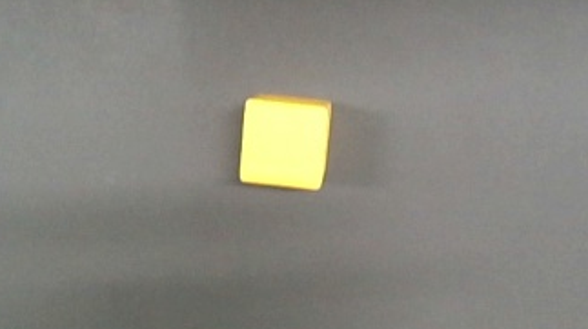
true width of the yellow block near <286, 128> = 0.05 m
